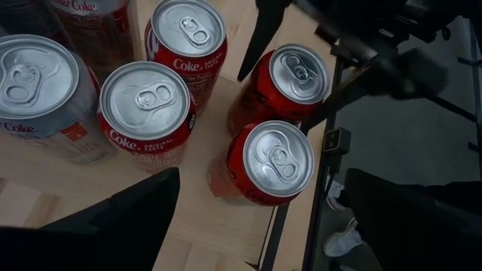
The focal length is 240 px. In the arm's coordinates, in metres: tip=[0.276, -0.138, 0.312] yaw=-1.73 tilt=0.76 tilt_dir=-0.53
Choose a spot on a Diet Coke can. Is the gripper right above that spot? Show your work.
Diet Coke can: at (260, 172)
Where the gripper would land: (201, 206)
Gap right in the image ≈ 0.018 m
Gap up in the image ≈ 0.014 m
Image right, in the arm's axes = (cos(yaw), sin(yaw)) = (cos(-1.73), sin(-1.73)) = (-0.159, -0.987)
Image up, in the arm's axes = (-sin(yaw), cos(yaw)) = (0.987, -0.159)
Move = gap right * image right + gap up * image up = 0.018 * (-0.159, -0.987) + 0.014 * (0.987, -0.159) = (0.011, -0.020) m
Target = tip + move = (0.276, -0.138) + (0.011, -0.020) = (0.287, -0.158) m
Length of the move = sqrt(0.011^2 + (-0.020)^2) = 0.023 m
Lined up (within 0.02 m)? 0.023 >= 0.02, so no
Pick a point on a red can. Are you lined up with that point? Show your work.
Red can: at (285, 90)
Where the gripper would land: (201, 206)
Gap right in the image ≈ 0.039 m
Gap up in the image ≈ 0.079 m
Image right, in the arm's axes = (cos(yaw), sin(yaw)) = (cos(-1.73), sin(-1.73)) = (-0.159, -0.987)
Image up, in the arm's axes = (-sin(yaw), cos(yaw)) = (0.987, -0.159)
Move = gap right * image right + gap up * image up = 0.039 * (-0.159, -0.987) + 0.079 * (0.987, -0.159) = (0.072, -0.051) m
Target = tip + move = (0.276, -0.138) + (0.072, -0.051) = (0.348, -0.189) m
Length of the move = sqrt(0.072^2 + (-0.051)^2) = 0.088 m
Lined up (within 0.02 m)? 0.088 >= 0.02, so no
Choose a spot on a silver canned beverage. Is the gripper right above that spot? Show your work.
Silver canned beverage: at (146, 115)
Where the gripper would land: (201, 206)
Gap right in the image ≈ -0.058 m
Gap up in the image ≈ 0.046 m
Image right, in the arm's axes = (cos(yaw), sin(yaw)) = (cos(-1.73), sin(-1.73)) = (-0.159, -0.987)
Image up, in the arm's axes = (-sin(yaw), cos(yaw)) = (0.987, -0.159)
Move = gap right * image right + gap up * image up = -0.058 * (-0.159, -0.987) + 0.046 * (0.987, -0.159) = (0.055, 0.050) m
Target = tip + move = (0.276, -0.138) + (0.055, 0.050) = (0.331, -0.088) m
Length of the move = sqrt(0.055^2 + 0.050^2) = 0.074 m
Lined up (within 0.02 m)? 0.074 >= 0.02, so no
